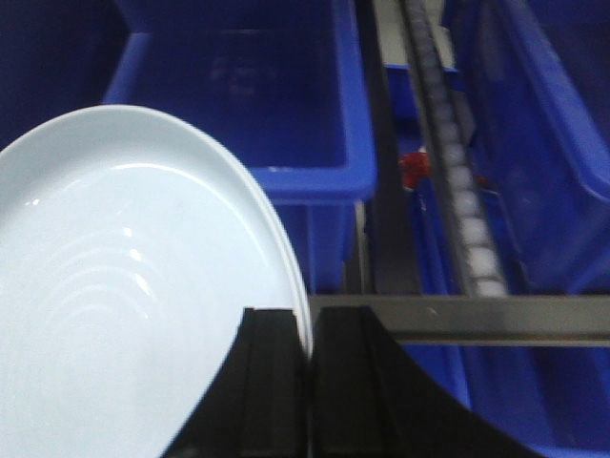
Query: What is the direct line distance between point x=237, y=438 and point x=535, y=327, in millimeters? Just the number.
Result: 412
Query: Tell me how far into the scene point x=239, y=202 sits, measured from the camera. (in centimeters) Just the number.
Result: 14.3
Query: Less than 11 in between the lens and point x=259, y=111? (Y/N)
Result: N
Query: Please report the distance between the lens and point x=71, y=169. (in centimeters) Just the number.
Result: 16.6
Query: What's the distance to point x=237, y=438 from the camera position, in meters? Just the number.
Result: 0.071
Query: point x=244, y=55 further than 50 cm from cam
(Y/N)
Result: Y
